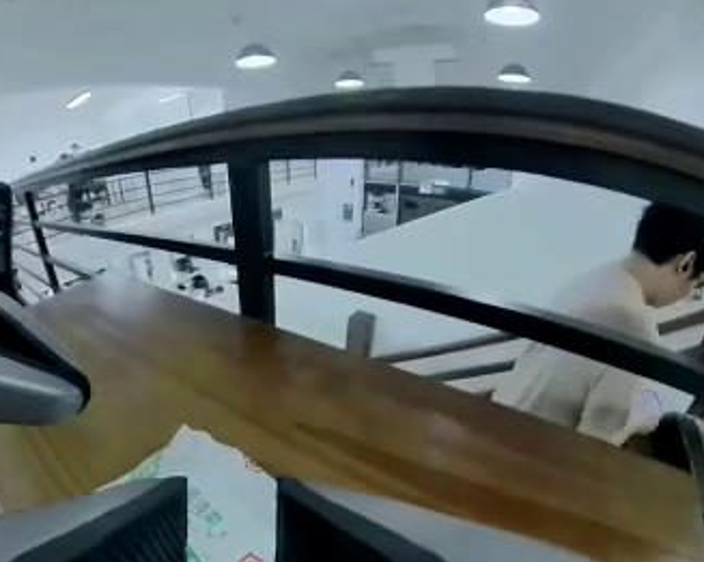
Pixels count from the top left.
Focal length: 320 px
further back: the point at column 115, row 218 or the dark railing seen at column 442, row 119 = the point at column 115, row 218
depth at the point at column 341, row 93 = 14.8 in
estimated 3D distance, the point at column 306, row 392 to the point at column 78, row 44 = 183.0 in
